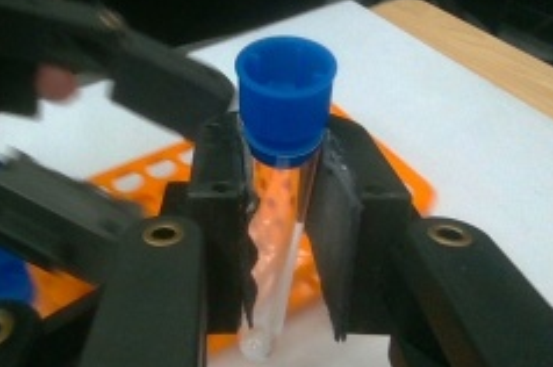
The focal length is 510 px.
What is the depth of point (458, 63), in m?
0.473
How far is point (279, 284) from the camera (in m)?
0.105
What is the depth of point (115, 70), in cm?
15.9
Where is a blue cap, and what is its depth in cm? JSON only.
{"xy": [286, 98], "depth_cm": 6.6}
